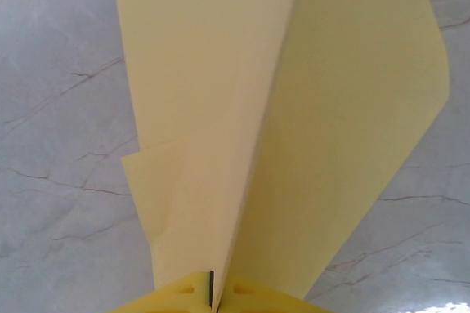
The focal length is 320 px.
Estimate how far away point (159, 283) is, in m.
0.107
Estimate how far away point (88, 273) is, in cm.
11.1
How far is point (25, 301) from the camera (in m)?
0.115
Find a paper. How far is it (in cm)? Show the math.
Position in the image: (293, 139)
Edge pixels: (139, 139), (428, 124)
Size in the image = √((428 - 139)² + (139 - 124)²) = 289 px
Actual size ≈ 9.1 cm
Distance from the camera = focal length · actual size / size in the image = 320 · 9.1 / 289 = 10.1 cm
